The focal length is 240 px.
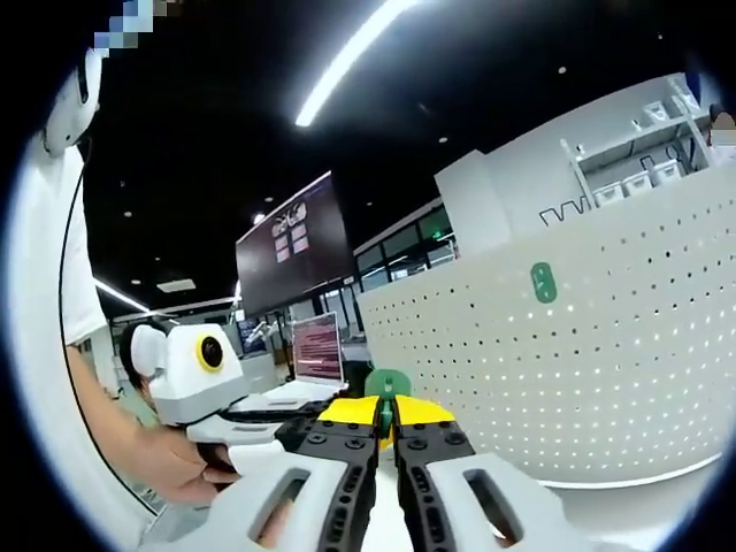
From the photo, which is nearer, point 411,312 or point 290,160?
point 411,312

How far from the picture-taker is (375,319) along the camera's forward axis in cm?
47.5

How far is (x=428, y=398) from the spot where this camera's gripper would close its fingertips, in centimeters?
30.8

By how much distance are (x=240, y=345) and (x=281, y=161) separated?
409.4 centimetres

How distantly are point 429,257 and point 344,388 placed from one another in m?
3.564

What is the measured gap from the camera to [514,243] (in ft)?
0.808

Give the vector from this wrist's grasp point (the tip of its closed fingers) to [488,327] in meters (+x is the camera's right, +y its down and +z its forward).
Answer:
(0.124, 0.001, 0.160)

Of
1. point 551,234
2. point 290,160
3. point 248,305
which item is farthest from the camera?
point 290,160

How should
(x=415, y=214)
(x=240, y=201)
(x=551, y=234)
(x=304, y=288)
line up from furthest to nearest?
(x=415, y=214)
(x=240, y=201)
(x=304, y=288)
(x=551, y=234)

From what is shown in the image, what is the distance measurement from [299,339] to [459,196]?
8.473 feet

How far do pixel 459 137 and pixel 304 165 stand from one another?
1787 millimetres

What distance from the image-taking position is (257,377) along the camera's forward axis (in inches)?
134.94

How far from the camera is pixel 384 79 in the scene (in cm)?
150.0

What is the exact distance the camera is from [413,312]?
1.281 feet

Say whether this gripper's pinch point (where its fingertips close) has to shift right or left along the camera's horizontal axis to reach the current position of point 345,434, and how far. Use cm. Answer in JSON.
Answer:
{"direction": "left", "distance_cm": 2.4}

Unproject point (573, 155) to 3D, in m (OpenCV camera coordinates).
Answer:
(1.564, -1.046, 1.329)

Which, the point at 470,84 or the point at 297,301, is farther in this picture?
the point at 470,84

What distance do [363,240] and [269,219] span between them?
4.152 m

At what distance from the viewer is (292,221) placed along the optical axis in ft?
2.481

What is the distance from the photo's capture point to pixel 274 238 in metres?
0.805

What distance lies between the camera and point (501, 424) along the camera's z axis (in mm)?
277

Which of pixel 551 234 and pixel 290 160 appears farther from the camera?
pixel 290 160

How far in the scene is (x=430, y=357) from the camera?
1.227ft

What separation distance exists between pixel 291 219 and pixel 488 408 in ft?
2.501

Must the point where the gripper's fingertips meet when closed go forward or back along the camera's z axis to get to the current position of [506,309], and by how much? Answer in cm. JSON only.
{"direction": "forward", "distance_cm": 13.9}

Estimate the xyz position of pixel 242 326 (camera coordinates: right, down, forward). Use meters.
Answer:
(-3.024, 0.922, 4.573)

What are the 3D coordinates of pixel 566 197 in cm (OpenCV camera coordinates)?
(196.1, -91.9, 193.6)
